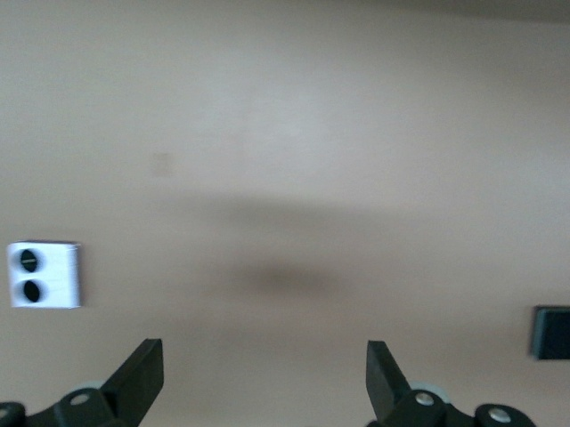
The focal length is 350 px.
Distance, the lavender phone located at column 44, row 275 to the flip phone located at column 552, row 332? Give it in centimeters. Best guess: 66cm.
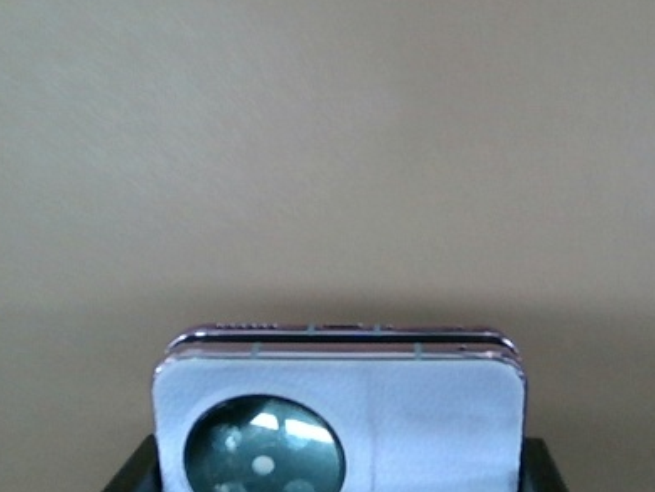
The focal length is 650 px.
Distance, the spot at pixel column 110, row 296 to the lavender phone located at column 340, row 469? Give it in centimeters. Best guess: 15cm.
